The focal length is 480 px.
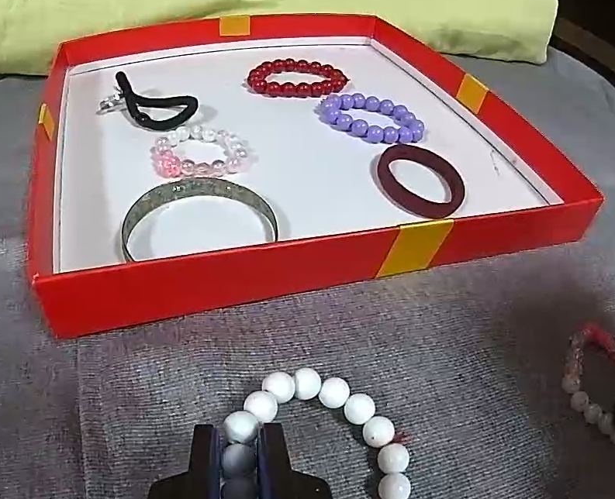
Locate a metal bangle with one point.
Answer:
(201,226)

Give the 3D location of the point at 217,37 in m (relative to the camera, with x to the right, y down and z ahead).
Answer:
(-0.065, -0.170, 0.347)

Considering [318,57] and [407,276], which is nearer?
[407,276]

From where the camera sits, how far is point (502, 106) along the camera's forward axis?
0.28 m

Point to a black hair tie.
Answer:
[154,104]

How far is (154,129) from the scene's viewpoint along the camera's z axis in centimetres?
24.5

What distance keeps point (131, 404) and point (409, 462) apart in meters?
0.09

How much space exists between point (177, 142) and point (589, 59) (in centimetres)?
89.6

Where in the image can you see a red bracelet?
(298, 77)

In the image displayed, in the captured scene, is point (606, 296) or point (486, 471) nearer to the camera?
point (486, 471)

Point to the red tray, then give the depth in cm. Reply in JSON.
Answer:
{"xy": [232, 280], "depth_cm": 15.7}

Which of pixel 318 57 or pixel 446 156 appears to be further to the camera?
pixel 318 57

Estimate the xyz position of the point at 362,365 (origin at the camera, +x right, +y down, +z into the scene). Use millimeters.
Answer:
(19, 39, 157)

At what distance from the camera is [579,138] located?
358mm

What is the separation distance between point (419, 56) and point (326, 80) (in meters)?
0.08

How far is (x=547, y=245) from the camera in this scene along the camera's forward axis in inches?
8.80

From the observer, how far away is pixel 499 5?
0.43 metres

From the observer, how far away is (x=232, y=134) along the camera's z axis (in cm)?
25.0

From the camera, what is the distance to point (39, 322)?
15.4cm

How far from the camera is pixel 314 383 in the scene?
14.3 cm

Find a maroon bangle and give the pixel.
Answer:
[422,180]

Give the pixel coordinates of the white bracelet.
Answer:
(356, 408)

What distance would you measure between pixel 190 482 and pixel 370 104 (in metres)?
0.25
